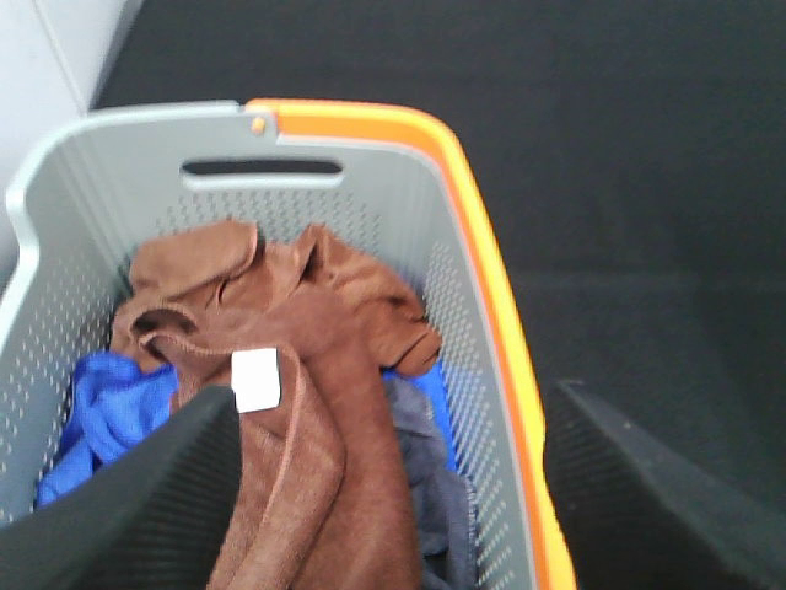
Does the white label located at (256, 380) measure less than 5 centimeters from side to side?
Yes
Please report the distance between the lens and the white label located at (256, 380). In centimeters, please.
35.0 centimeters
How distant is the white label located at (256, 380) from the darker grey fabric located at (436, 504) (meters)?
0.127 meters
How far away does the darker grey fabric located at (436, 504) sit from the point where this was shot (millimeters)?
353 millimeters
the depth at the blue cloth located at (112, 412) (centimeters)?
36.9 centimeters
